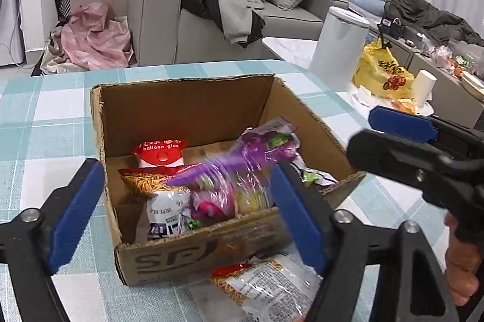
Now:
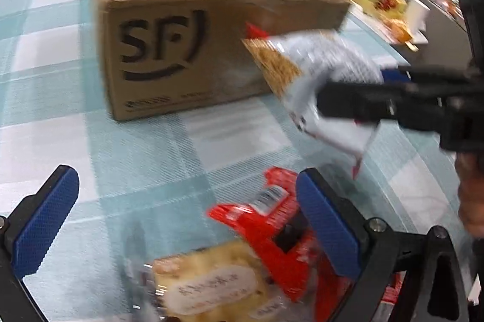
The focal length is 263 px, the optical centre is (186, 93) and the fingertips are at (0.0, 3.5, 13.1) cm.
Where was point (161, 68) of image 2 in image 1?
[172, 266]
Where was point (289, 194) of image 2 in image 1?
out of view
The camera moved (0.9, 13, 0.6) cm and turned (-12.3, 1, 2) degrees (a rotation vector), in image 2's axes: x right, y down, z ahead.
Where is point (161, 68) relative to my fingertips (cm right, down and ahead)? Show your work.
In image 1: (172, 266)
Lens distortion: too large to triangulate
Estimated depth ≈ 22.0 cm
Right of the camera = (x − centre x) × depth ÷ focal length = (161 − 186) × 22.0 ÷ 263 = -2.1 cm
Down from the camera = (y − centre y) × depth ÷ focal length = (68 − 93) × 22.0 ÷ 263 = -2.1 cm
From the fingertips = (right, down, depth) − fingertips = (-2.1, -2.1, 22.0) − (0.0, 3.5, 13.1) = (-2.1, -5.6, 8.9) cm
Between the fingers? no
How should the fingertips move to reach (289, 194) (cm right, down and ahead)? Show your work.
In image 1: out of view, so can't triangulate
Estimated depth ≈ 17.1 cm
Right of the camera ≈ 7.5 cm
Down from the camera ≈ 7.4 cm
From the fingertips = (right, down, depth) − fingertips = (7.5, 7.4, 17.1) − (0.0, 3.5, 13.1) = (7.5, 3.9, 4.0) cm
Between the fingers? no
